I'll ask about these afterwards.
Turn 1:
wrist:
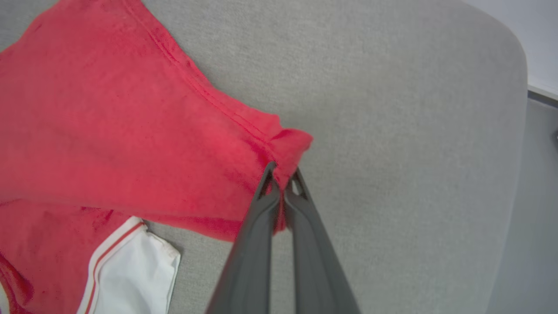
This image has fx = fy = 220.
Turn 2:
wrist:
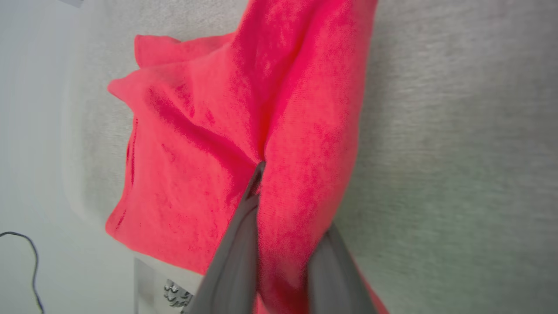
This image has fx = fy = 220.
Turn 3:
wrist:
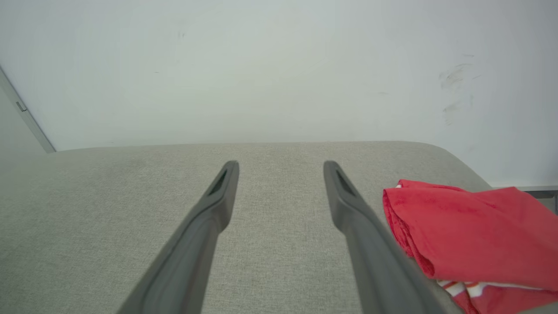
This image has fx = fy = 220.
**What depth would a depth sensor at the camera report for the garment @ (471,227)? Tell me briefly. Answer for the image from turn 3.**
The camera is 0.242 m from the garment @ (471,227).

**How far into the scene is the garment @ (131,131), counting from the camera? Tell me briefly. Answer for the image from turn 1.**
The camera is 0.212 m from the garment @ (131,131).

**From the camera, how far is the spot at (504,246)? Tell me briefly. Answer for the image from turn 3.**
I'd say 0.218 m.

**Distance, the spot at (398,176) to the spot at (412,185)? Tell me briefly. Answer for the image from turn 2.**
Straight line: 0.007 m.

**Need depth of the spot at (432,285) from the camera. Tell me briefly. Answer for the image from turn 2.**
I'd estimate 0.096 m.

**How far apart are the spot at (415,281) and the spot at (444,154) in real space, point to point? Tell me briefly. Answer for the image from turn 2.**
That's roughly 0.062 m.

